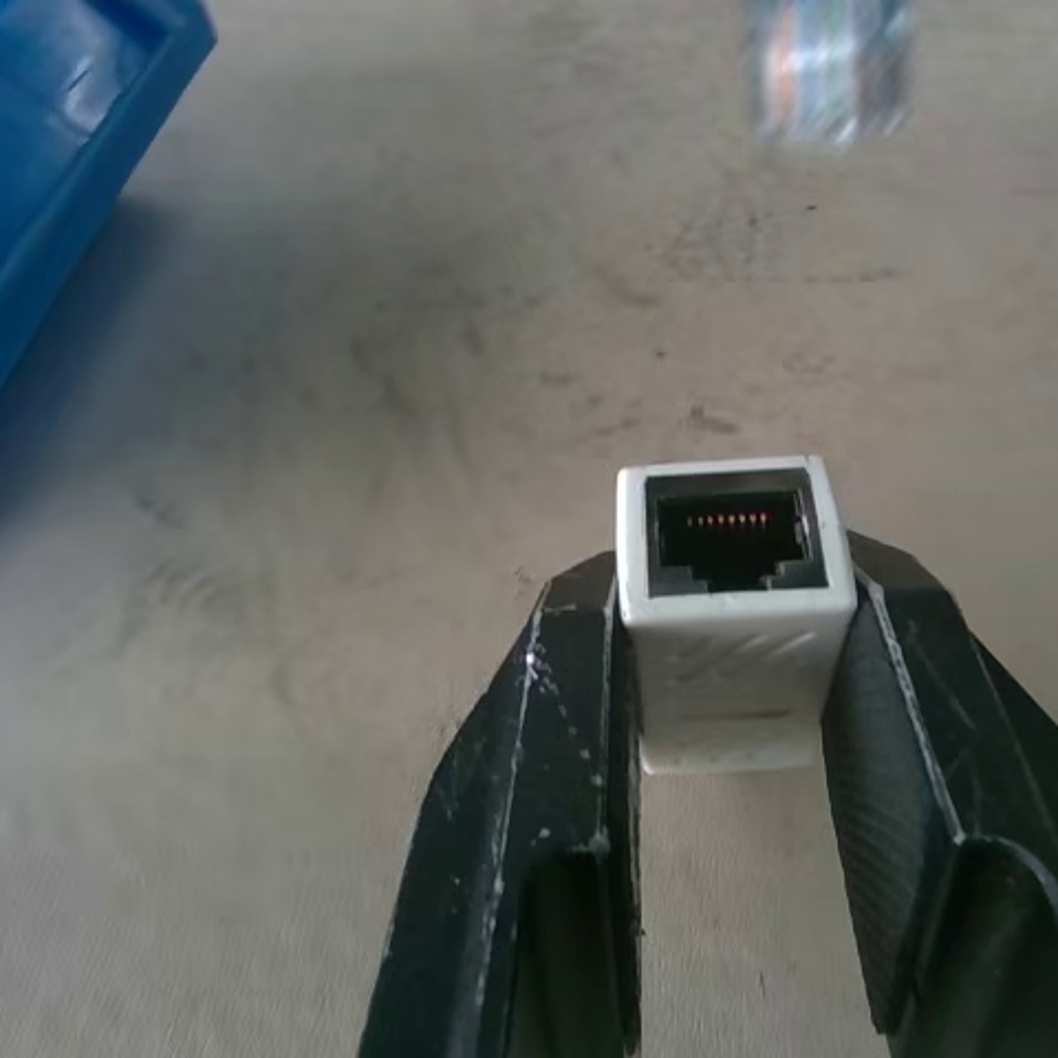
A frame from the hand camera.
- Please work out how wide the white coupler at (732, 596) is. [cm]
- Somewhere near 2.1 centimetres.
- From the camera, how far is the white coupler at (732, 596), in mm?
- That's 81 millimetres.
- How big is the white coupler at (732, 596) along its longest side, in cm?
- I'd say 3.2 centimetres.
